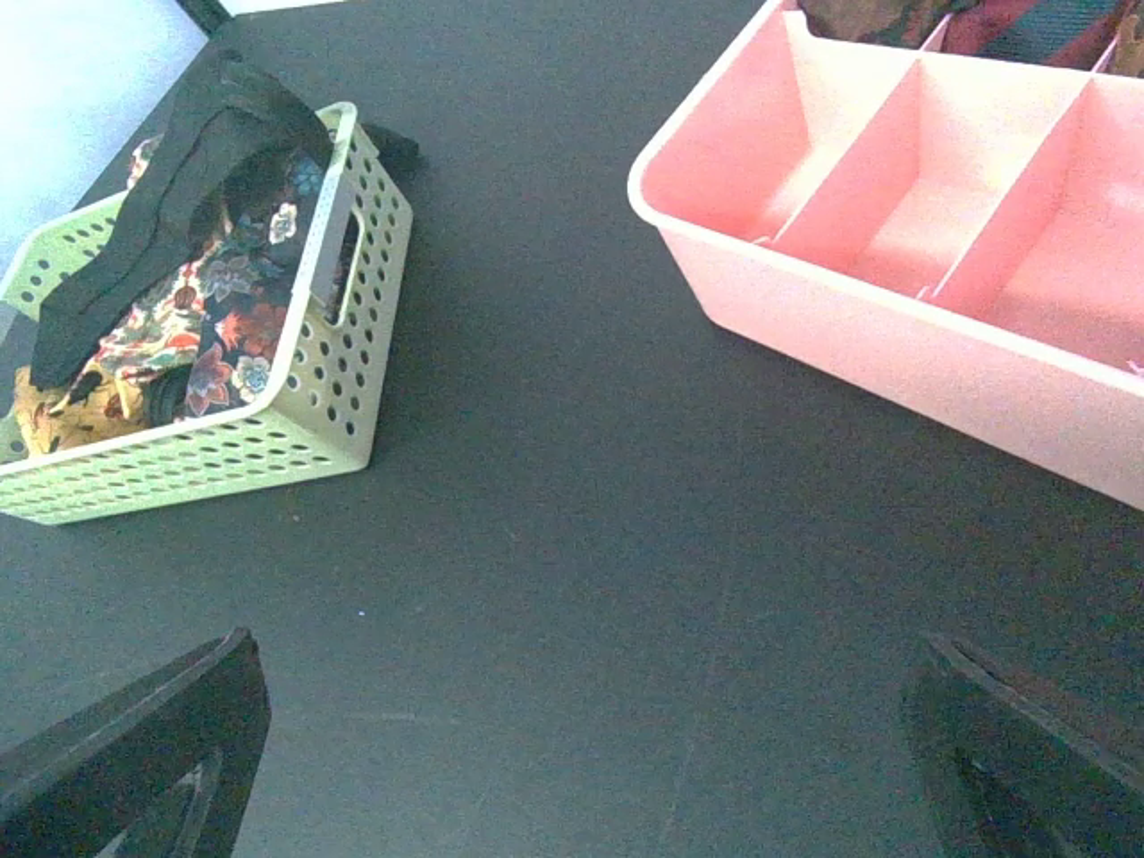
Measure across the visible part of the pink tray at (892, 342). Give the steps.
Physical size ≈ 12.7 cm
Edges: (865, 389), (1006, 62)
Size in the image = √((1006 - 865)² + (389 - 62)²) = 356 px
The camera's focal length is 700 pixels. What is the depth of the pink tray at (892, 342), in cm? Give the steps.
Depth = focal length × physical size / size in the image = 700 × 12.7 / 356 = 25.0 cm
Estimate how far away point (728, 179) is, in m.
0.311
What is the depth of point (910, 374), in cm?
24.5
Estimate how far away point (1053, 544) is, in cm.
23.5
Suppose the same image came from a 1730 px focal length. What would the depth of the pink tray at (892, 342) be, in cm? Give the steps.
Depth = focal length × physical size / size in the image = 1730 × 12.7 / 356 = 61.7 cm
